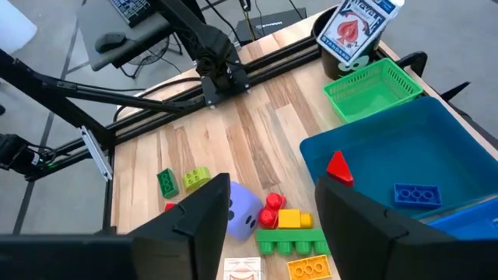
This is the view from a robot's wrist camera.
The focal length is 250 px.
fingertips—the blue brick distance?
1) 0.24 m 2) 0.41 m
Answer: 2
